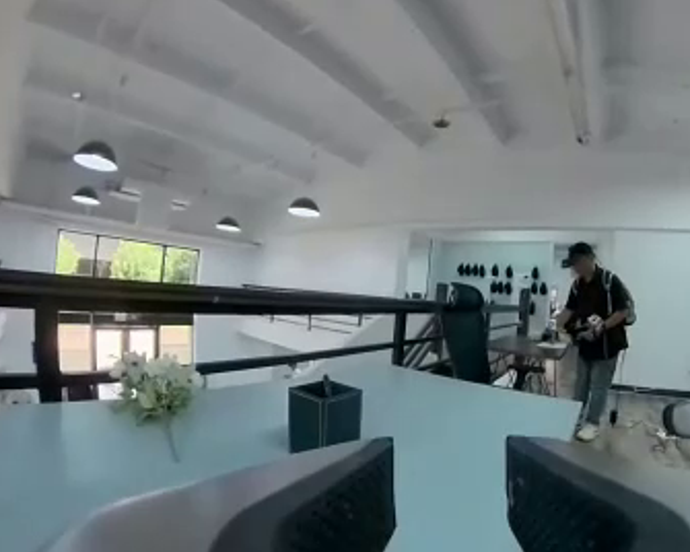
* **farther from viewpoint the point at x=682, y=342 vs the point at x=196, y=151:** The point at x=196, y=151.
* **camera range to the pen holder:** 1.6 feet.
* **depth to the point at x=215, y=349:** 25.6 feet.
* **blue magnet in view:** No.
